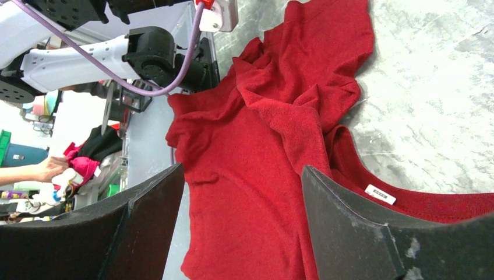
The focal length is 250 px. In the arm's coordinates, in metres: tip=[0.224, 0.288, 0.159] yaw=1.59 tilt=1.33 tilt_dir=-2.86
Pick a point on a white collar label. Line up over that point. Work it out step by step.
White collar label: pixel (381, 194)
Spot straight below the gripper: (358, 193)
Error right in the image ≈ 0.023 m
Error up in the image ≈ -0.003 m
Image right, in the arm's axes = (cos(yaw), sin(yaw)) = (cos(1.59), sin(1.59)) = (-0.019, 1.000)
Image up, in the arm's axes = (-sin(yaw), cos(yaw)) = (-1.000, -0.019)
Move = error right × image right + error up × image up = 0.023 × (-0.019, 1.000) + (-0.003) × (-1.000, -0.019) = (0.003, 0.023) m
Target = tip + move = (0.224, 0.288) + (0.003, 0.023) = (0.227, 0.311) m
Distance to move = √(0.003² + 0.023²) = 0.023 m
Lined up before moving (within 0.02 m)? 0.023 ≥ 0.02, so no
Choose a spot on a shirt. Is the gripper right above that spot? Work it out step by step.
Shirt: pixel (262, 145)
Spot straight below the gripper: (358, 193)
Error right in the image ≈ -0.127 m
Error up in the image ≈ 0.078 m
Image right, in the arm's axes = (cos(yaw), sin(yaw)) = (cos(1.59), sin(1.59)) = (-0.019, 1.000)
Image up, in the arm's axes = (-sin(yaw), cos(yaw)) = (-1.000, -0.019)
Move = error right × image right + error up × image up = -0.127 × (-0.019, 1.000) + 0.078 × (-1.000, -0.019) = (-0.076, -0.128) m
Target = tip + move = (0.224, 0.288) + (-0.076, -0.128) = (0.148, 0.160) m
Distance to move = √((-0.076)² + (-0.128)²) = 0.149 m
Lined up (within 0.02 m)? 0.149 ≥ 0.02, so no
